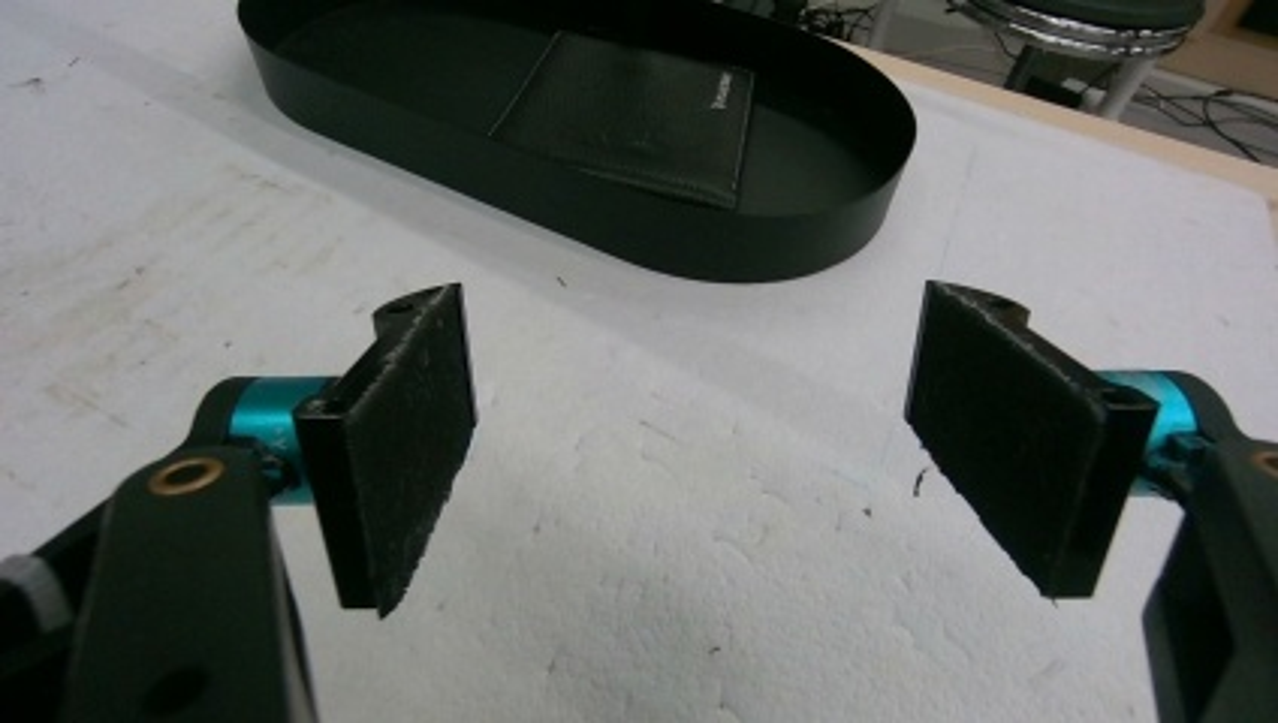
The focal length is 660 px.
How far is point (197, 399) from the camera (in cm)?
18.0
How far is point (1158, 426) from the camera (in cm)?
8.0
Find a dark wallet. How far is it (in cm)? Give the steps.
Position in the image: (628, 112)
Edges: (519, 93), (743, 141)
Apparent size = √((743 - 519)² + (141 - 93)²) = 229 px
True size ≈ 9.4 cm
Depth = focal length × true size / apparent size = 660 × 9.4 / 229 = 27.1 cm
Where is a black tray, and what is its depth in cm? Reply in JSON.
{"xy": [396, 73], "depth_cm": 30.5}
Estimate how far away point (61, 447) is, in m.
0.17
